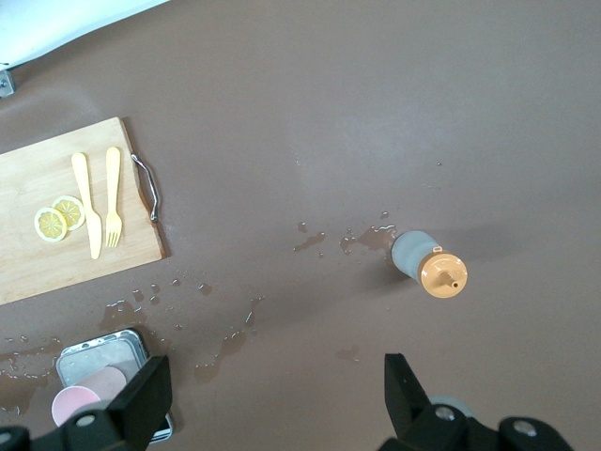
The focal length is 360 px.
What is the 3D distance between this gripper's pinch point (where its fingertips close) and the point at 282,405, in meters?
0.521

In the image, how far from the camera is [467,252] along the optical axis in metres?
0.572

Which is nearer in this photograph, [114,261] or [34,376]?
[114,261]

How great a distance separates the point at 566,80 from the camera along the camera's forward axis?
1.751ft

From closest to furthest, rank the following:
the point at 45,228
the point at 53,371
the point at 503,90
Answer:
the point at 503,90
the point at 45,228
the point at 53,371

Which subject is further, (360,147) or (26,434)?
(360,147)

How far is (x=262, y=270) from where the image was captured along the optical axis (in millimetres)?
599

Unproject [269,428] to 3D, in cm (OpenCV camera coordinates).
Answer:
(-5.9, 35.2, 62.9)

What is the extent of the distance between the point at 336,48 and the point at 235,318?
461 mm

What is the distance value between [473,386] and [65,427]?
2.089 ft

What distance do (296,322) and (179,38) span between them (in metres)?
0.494

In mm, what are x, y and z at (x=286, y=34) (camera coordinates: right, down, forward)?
(-24, -297, 557)

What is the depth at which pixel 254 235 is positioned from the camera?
1.950 feet

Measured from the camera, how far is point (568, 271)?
0.563m

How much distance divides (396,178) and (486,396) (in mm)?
390

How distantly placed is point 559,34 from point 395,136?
274mm

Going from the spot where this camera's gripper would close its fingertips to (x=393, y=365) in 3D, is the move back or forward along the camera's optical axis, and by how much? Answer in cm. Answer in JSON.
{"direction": "back", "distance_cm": 2.4}

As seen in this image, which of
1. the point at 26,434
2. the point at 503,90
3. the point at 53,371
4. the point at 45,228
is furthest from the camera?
the point at 53,371

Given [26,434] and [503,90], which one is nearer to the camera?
[26,434]

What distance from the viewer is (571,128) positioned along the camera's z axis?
1.772 feet

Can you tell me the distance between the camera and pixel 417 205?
570 mm

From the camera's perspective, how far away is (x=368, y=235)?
580mm

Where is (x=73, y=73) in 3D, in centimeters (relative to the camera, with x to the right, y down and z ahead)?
(-37.5, -25.1, 58.8)

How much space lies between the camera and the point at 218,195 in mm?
592

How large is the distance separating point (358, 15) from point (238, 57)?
0.638 ft

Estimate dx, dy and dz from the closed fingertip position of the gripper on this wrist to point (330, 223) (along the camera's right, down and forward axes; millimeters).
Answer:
(54, -66, 419)

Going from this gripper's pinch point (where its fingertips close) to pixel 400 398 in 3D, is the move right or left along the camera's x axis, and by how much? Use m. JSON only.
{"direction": "right", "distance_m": 0.044}
